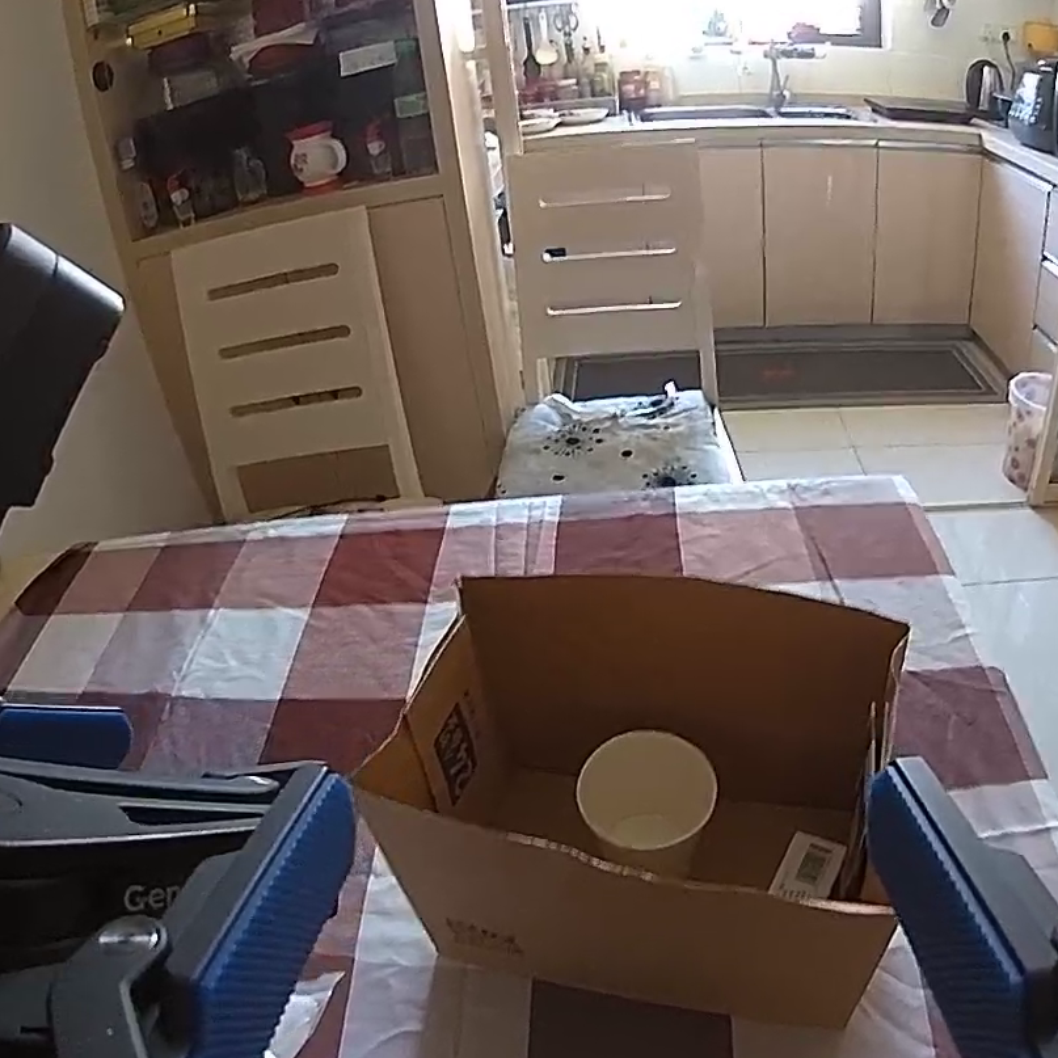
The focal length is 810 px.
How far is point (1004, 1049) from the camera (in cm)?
6.8
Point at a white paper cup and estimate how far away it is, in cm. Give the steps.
Location: (646, 796)
Edge pixels: (580, 768), (704, 826)
Size in the image = √((704 − 580)² + (826 − 768)²) = 137 px
Real size ≈ 7.1 cm
Depth = focal length × real size ÷ size in the image = 810 × 7.1 ÷ 137 = 42.0 cm
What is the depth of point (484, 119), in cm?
138.9
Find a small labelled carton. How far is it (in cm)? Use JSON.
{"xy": [810, 868], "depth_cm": 39.3}
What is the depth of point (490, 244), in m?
1.368
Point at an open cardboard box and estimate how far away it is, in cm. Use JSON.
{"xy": [633, 940], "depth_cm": 32.2}
